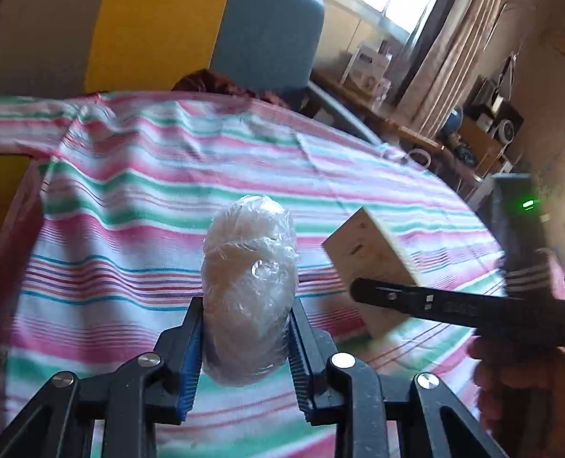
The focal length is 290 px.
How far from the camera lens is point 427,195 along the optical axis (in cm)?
59.9

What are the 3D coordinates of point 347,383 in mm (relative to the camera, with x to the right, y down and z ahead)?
(19, 42, 70)

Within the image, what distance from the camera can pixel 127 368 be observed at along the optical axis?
6.5 centimetres

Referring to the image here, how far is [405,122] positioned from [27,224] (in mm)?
1465

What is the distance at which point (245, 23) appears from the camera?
0.756 metres

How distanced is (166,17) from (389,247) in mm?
865

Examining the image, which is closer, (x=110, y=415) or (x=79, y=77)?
(x=110, y=415)

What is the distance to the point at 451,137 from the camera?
1622 mm

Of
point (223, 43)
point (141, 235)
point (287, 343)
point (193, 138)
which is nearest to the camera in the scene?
point (287, 343)

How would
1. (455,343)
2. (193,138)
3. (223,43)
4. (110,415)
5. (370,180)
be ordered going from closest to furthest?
(110,415) < (455,343) < (193,138) < (370,180) < (223,43)

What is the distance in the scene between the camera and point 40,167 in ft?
0.628

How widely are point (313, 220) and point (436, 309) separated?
19.6 cm

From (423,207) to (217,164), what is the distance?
0.412 meters

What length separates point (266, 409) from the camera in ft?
0.493

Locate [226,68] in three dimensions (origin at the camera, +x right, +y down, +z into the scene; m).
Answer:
(-0.165, -0.514, 0.816)

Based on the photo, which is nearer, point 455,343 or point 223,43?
point 455,343

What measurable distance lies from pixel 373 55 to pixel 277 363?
1331 mm

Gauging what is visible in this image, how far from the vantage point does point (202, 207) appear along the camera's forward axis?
0.260 metres

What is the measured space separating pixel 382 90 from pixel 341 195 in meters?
1.230

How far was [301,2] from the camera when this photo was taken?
793 mm

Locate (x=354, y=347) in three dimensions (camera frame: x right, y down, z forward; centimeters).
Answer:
(6.0, 9.5, 21.7)

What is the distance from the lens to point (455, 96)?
1.460 metres

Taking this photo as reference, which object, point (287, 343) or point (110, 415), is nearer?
point (110, 415)
